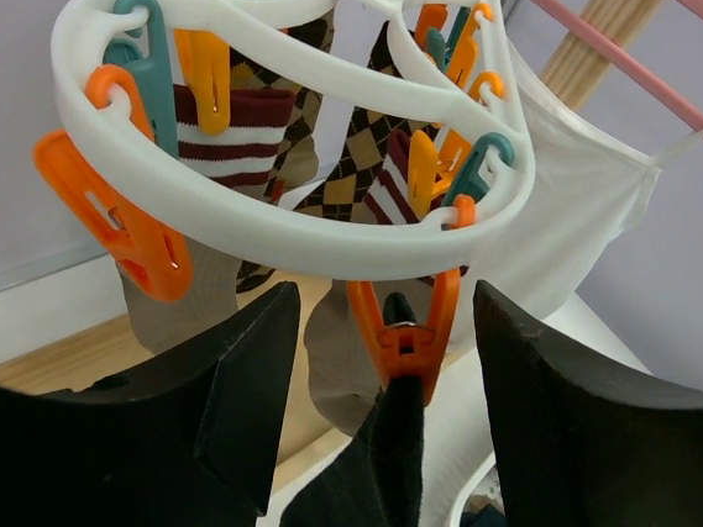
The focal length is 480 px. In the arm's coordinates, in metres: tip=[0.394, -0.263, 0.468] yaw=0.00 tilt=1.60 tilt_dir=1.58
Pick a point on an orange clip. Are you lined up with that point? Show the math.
Orange clip: at (403, 348)
Going straight down, the gripper lands: below the image
Gap right in the image ~ 0.002 m
Gap up in the image ~ -0.025 m (as if seen from straight overhead; perspective puts the point's pixel above the landing spot)
Image right, in the arm's axes = (cos(yaw), sin(yaw)) = (cos(0.00), sin(0.00)) = (1.000, 0.000)
Image up, in the arm's axes = (-sin(yaw), cos(yaw)) = (0.000, 1.000)
Move = gap right * image right + gap up * image up = 0.002 * (1.000, 0.000) + (-0.025) * (0.000, 1.000) = (0.002, -0.025) m
Target = tip + move = (0.394, -0.263) + (0.002, -0.025) = (0.396, -0.288) m
Length of the move = sqrt(0.002**2 + (-0.025)**2) = 0.025 m
Lined up (within 0.02 m)? 0.025 >= 0.02, so no
